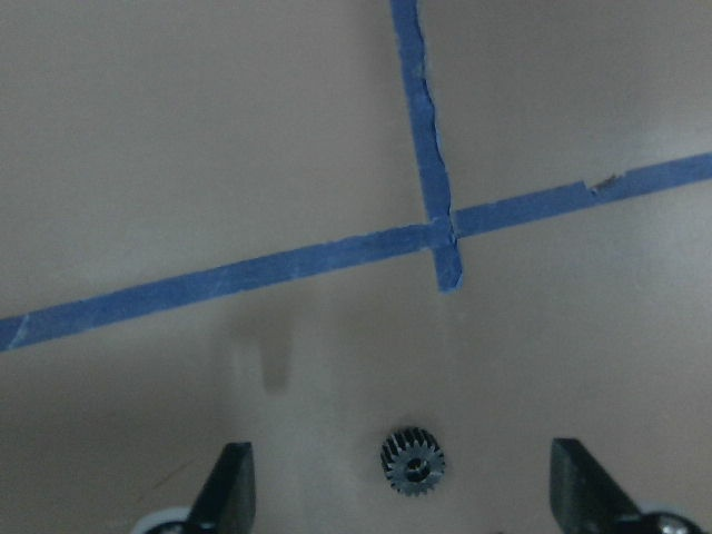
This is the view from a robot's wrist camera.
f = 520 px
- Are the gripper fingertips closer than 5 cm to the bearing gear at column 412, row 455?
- Yes.
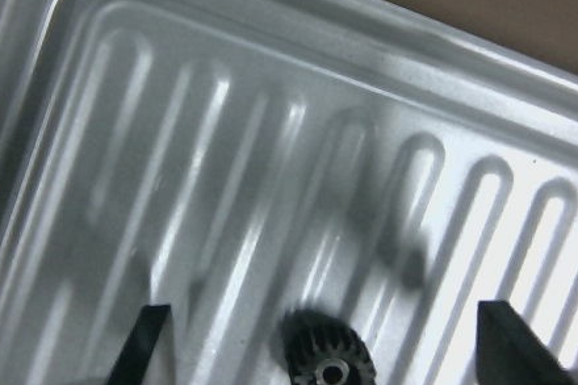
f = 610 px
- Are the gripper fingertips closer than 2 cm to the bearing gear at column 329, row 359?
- Yes.
